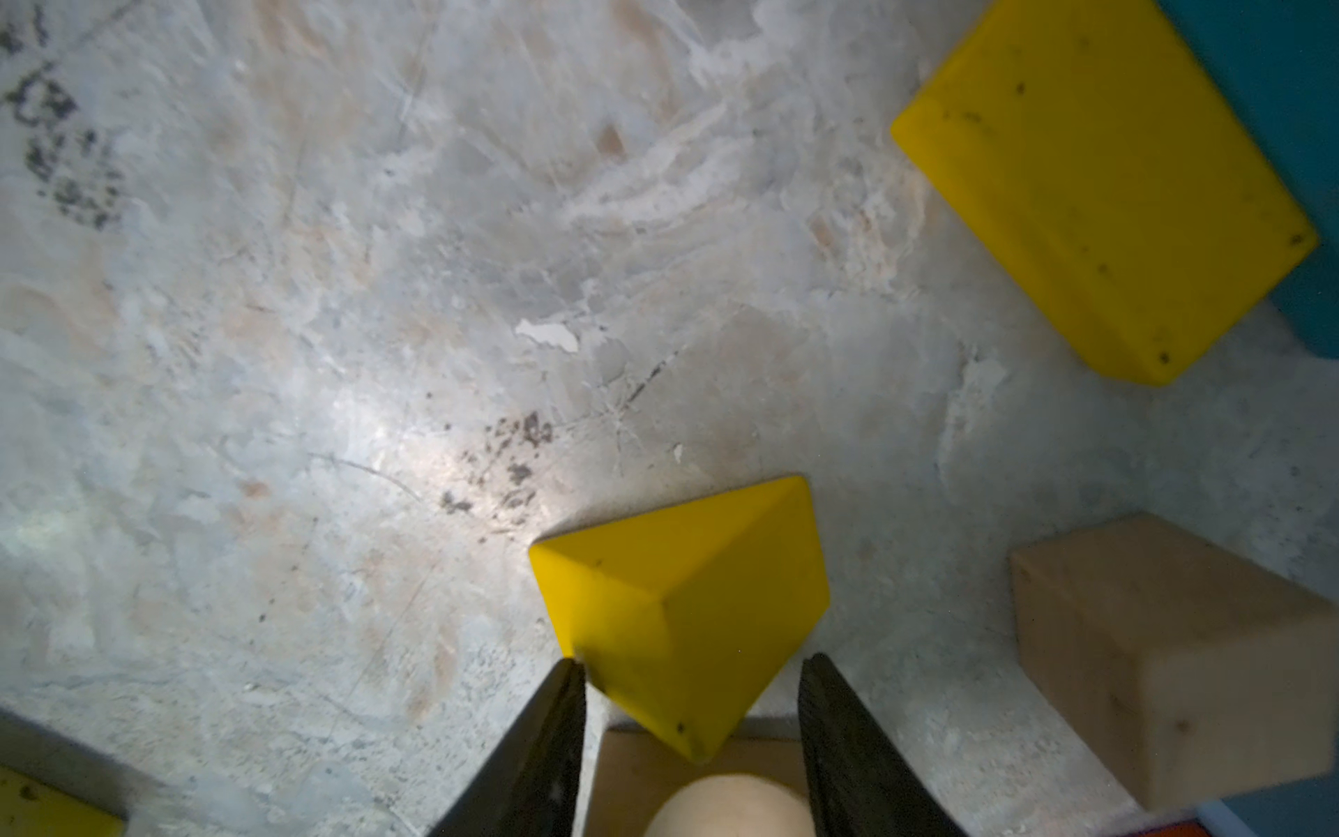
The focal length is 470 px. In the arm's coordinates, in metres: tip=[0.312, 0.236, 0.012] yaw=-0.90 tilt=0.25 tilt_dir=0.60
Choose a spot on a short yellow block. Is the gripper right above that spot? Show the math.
Short yellow block: pixel (685, 594)
Going straight down, the gripper lands at: (679, 653)
Gap right in the picture: about 0.000 m
Gap up in the picture: about 0.028 m
Picture right, in the arm's axes = (cos(yaw), sin(yaw)) = (cos(-0.90), sin(-0.90)) = (0.622, -0.783)
Picture up, in the arm's axes = (-sin(yaw), cos(yaw)) = (0.783, 0.622)
Move = gap right * picture right + gap up * picture up = 0.000 * (0.622, -0.783) + 0.028 * (0.783, 0.622) = (0.022, 0.017) m
New position = tip + move = (0.312, 0.236) + (0.022, 0.017) = (0.334, 0.253) m
Length of the move = sqrt(0.022^2 + 0.017^2) = 0.028 m
Lined up (within 0.02 m)? 0.028 >= 0.02, so no
